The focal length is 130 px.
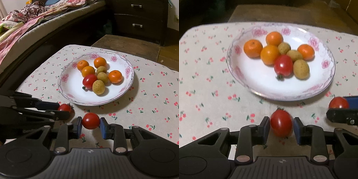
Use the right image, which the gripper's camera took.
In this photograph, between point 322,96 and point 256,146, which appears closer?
point 256,146

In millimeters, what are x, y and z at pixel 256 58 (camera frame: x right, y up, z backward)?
(-23, 57, -236)

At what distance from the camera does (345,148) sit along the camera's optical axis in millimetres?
61

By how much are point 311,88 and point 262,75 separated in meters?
0.083

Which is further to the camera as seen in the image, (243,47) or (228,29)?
(228,29)

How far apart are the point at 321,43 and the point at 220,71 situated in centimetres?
20.3

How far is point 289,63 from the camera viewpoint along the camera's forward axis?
0.664 ft

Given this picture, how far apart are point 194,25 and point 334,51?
1.764ft

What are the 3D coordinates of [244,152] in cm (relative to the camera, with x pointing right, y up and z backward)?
(-1.4, -3.6, -6.8)

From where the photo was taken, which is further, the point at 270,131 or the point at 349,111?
the point at 270,131

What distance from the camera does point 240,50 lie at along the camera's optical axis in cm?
22.9

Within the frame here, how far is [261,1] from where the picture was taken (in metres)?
0.844

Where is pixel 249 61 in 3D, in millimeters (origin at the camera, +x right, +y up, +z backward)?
(-34, 50, -230)

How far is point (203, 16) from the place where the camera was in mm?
523

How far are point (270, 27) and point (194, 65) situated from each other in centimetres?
17.8

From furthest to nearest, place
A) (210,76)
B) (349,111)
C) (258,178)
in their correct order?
(210,76) → (349,111) → (258,178)

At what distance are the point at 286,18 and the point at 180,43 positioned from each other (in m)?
0.314

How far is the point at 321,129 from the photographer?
3.80 inches

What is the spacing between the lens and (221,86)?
0.209 metres

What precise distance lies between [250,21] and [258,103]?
0.262 meters

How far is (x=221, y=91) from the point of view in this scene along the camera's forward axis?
8.02 inches

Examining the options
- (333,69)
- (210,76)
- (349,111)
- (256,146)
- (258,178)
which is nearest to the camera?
(258,178)

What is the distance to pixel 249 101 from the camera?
0.650 ft
